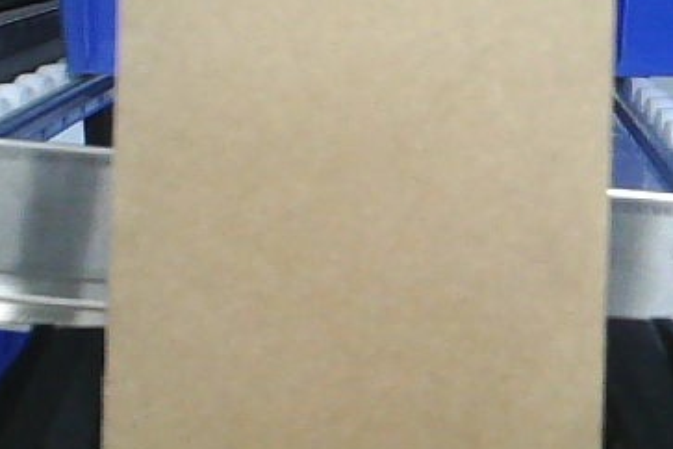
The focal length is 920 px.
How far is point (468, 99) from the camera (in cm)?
8.5
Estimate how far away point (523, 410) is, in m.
0.087
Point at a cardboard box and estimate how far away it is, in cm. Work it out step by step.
Pixel: (369, 89)
Edge pixels: (113, 153), (608, 169)
Apparent size = √((608 − 113)² + (169 − 153)²) = 495 px
Physical size ≈ 4.7 cm
Distance = focal length × physical size ÷ apparent size = 920 × 4.7 ÷ 495 = 8.7 cm
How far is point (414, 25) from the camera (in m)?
0.085
